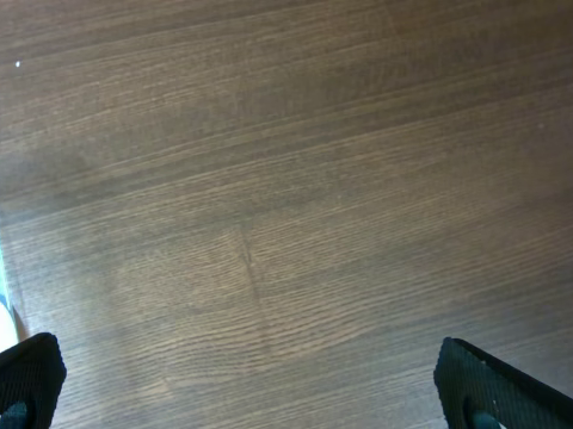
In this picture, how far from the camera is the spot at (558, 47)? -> About 13.1 in
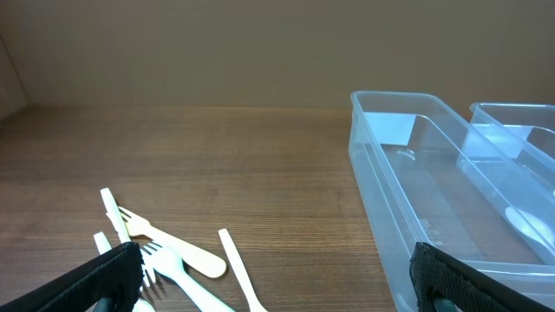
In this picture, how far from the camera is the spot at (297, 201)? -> About 14.4 in
